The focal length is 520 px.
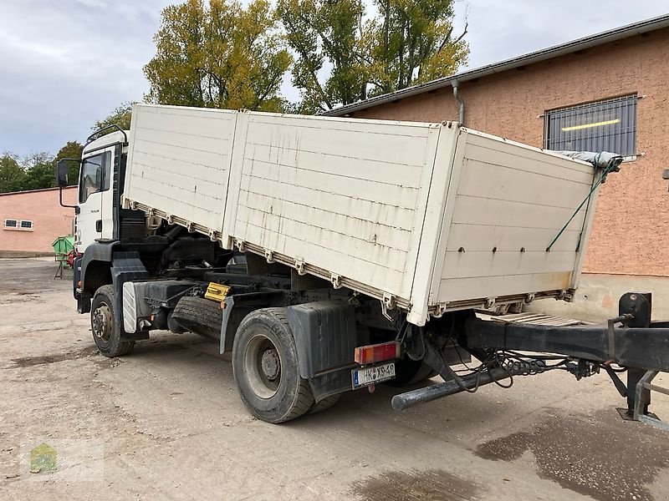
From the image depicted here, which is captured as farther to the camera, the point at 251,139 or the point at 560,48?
the point at 560,48

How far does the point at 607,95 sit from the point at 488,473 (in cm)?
876

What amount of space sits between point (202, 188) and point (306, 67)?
23.7 m

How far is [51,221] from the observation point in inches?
1287

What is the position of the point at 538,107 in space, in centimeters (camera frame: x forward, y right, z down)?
(1130, 439, -309)

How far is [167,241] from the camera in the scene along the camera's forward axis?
7797 millimetres

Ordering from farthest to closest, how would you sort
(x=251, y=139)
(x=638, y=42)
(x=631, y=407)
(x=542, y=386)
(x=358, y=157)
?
(x=638, y=42)
(x=542, y=386)
(x=251, y=139)
(x=358, y=157)
(x=631, y=407)

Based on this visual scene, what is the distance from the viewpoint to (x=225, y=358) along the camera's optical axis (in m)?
7.51

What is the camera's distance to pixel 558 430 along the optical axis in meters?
4.99

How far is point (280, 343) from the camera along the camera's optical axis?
4828 millimetres

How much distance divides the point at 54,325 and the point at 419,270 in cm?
922

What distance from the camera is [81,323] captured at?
34.9 ft

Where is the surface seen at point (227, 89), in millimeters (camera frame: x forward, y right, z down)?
(25391, -5158, -7787)

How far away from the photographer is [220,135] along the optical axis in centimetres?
554

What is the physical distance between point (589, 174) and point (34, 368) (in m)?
7.03

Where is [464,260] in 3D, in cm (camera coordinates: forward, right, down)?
(392, 97, 8)

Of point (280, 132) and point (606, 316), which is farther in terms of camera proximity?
point (606, 316)

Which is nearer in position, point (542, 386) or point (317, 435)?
point (317, 435)

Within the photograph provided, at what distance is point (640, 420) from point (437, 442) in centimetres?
178

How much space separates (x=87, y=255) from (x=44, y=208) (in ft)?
93.2

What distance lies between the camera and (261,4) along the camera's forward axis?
27.0 metres

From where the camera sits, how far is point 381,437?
4.75 m

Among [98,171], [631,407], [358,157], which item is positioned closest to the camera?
[631,407]
